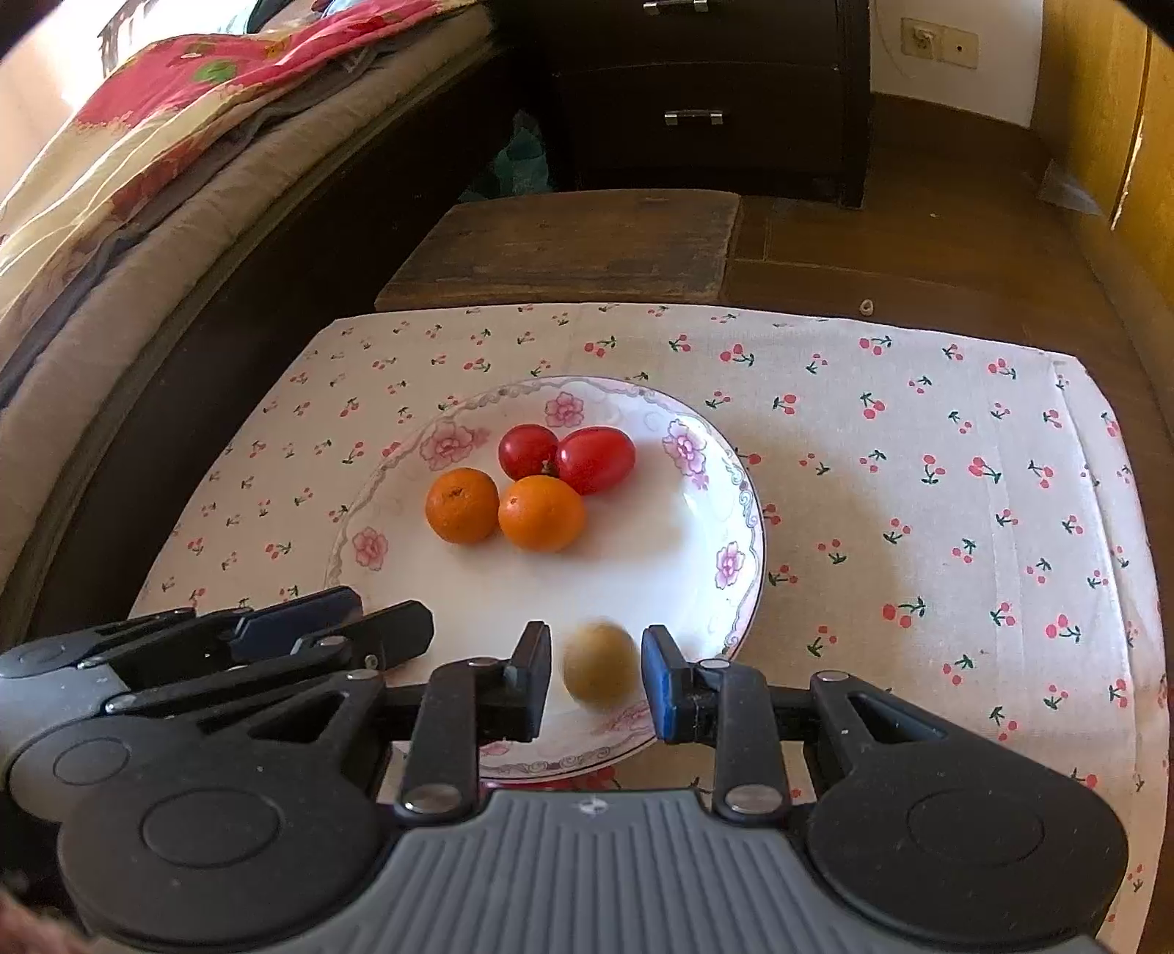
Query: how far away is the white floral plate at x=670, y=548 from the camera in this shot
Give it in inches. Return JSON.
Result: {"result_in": 9.0}
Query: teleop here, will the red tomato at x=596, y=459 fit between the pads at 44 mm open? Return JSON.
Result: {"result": true}
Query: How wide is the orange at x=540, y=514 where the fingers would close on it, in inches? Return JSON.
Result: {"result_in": 1.4}
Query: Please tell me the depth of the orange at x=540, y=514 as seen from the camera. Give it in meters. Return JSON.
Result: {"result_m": 0.222}
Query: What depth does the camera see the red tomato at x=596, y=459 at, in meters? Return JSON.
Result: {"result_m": 0.233}
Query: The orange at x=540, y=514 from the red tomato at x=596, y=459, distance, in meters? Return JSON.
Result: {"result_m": 0.035}
